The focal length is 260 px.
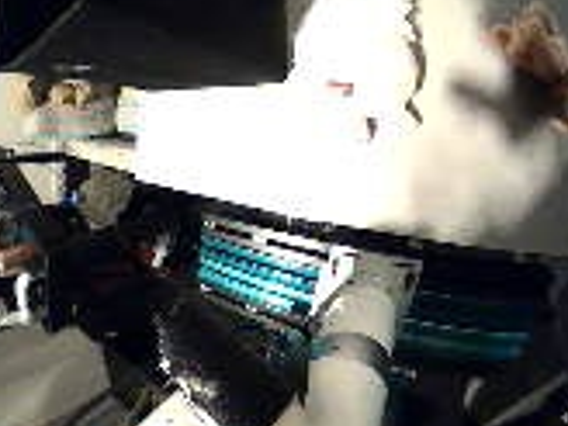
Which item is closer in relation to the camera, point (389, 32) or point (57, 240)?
point (389, 32)

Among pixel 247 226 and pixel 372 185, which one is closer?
pixel 372 185

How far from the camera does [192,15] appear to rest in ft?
0.46

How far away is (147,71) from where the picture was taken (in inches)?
8.85

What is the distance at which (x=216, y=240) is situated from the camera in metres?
0.49

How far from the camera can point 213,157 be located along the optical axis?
38.8cm

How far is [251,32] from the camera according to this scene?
21.6 cm

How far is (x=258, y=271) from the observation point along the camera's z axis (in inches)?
18.49

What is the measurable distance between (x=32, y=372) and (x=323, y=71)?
263.0cm

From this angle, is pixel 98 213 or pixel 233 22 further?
pixel 98 213

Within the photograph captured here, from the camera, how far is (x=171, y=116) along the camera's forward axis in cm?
39.8

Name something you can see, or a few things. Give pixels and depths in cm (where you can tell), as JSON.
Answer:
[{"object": "teddy", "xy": [548, 64]}, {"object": "white toy", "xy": [368, 46], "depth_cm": 20.6}]

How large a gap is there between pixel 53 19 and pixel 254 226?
448 millimetres

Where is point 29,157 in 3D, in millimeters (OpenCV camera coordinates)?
(-1258, -231, 882)

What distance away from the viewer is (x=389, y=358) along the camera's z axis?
0.27 m

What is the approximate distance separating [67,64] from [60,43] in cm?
7.0

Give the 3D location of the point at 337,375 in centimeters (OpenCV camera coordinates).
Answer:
(5.7, 14.9, 23.2)

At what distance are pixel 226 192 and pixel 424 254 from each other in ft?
0.99
